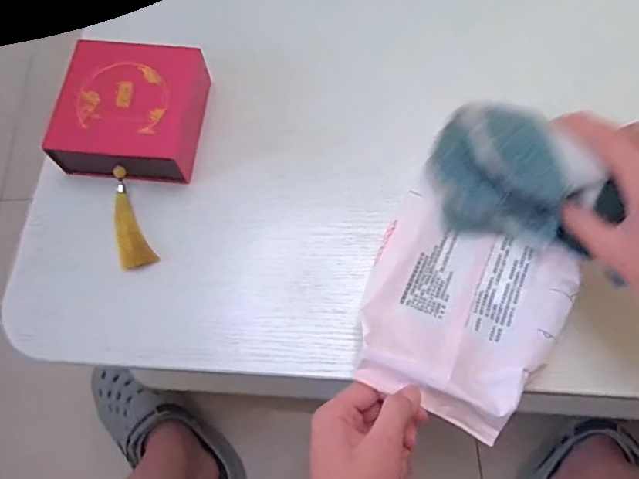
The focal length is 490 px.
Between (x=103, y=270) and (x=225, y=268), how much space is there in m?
0.10

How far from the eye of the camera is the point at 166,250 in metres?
0.43

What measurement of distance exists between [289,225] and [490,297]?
0.582 ft

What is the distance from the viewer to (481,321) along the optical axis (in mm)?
355

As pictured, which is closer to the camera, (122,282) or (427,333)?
(427,333)

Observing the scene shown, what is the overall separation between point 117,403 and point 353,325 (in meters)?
0.46

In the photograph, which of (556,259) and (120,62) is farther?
(120,62)

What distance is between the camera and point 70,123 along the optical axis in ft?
1.36

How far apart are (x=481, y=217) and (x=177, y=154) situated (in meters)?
0.26

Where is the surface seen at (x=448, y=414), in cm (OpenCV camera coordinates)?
(8.9, 12.1, 34.0)

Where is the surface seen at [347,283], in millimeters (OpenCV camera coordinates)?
(23, 37, 409)

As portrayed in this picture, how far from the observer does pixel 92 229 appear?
1.404 ft

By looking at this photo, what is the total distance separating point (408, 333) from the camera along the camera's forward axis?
1.140 feet

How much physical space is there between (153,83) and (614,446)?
0.68 metres

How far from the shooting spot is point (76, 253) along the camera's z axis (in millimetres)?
419

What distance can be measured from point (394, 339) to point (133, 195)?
0.26 m

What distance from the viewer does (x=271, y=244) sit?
0.43 meters

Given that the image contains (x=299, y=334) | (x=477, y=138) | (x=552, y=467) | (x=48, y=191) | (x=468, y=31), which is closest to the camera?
(x=477, y=138)

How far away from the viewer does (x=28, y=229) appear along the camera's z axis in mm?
428

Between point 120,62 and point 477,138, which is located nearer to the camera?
point 477,138

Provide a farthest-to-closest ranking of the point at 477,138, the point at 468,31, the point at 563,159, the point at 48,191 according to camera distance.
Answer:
the point at 468,31, the point at 48,191, the point at 477,138, the point at 563,159

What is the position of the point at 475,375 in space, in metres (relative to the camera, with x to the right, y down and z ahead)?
(0.105, 0.092, 0.330)

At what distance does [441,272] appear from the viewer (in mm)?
373
